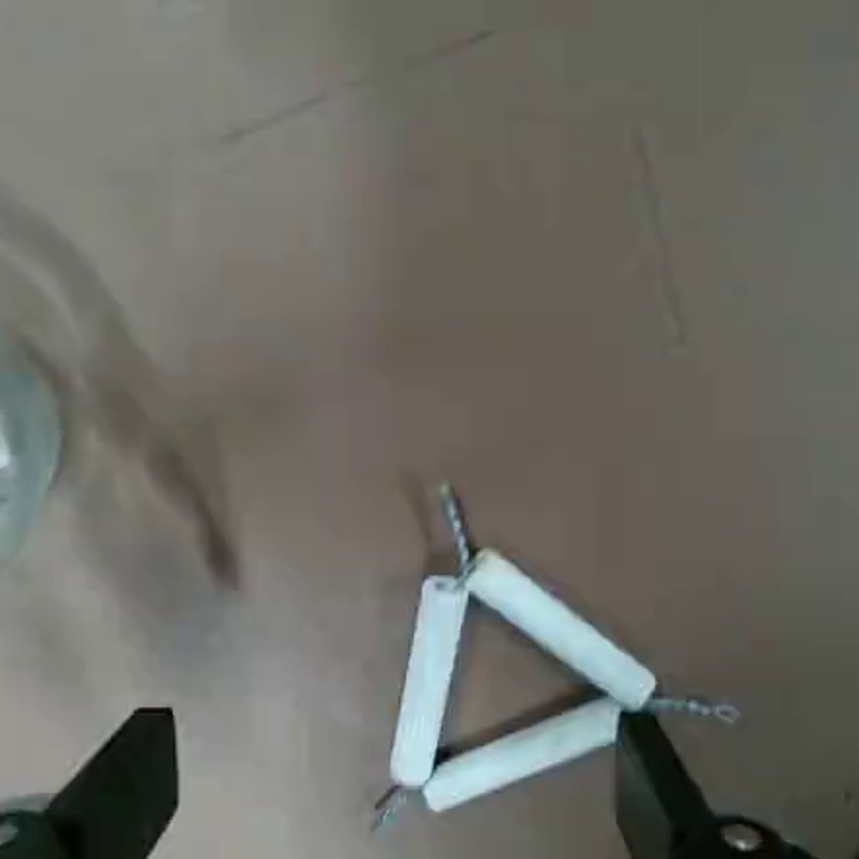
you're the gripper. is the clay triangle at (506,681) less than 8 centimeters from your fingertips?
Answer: yes
